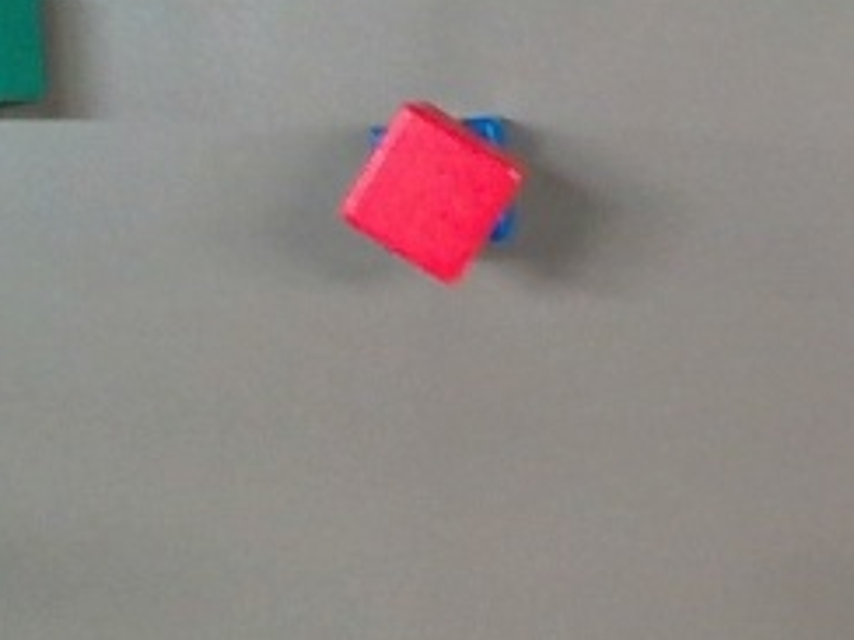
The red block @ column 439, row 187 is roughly 5 cm across.
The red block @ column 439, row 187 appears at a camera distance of 49 cm.
